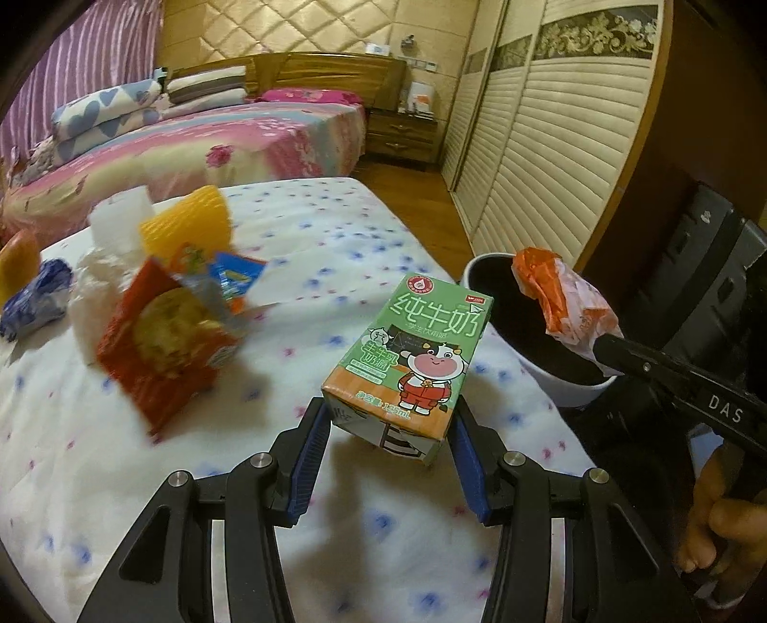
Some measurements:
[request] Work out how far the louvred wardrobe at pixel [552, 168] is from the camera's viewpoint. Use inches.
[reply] Approximately 26.5 inches.
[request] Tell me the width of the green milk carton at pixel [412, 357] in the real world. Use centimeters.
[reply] Approximately 4.5 centimeters.
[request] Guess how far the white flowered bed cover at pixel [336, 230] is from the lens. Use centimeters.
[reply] Approximately 27.1 centimeters.
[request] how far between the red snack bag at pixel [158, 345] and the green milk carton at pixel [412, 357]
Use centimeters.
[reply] Approximately 11.8 centimeters.
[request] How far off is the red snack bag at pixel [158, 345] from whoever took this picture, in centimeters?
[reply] Approximately 10.9 centimeters.
